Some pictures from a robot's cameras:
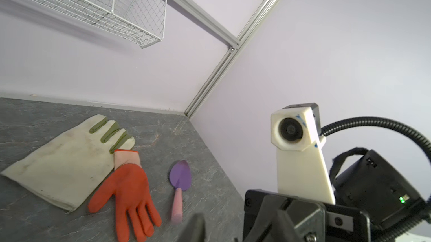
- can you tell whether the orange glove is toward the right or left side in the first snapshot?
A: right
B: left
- B
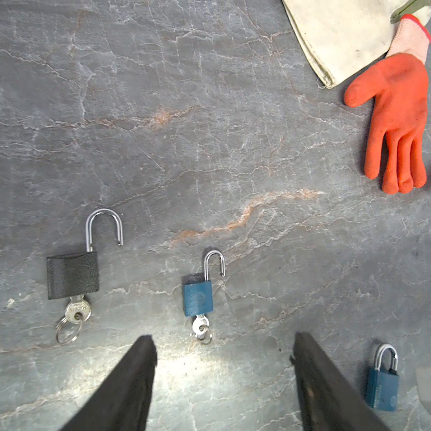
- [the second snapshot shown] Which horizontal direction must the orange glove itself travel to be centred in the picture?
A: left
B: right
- A
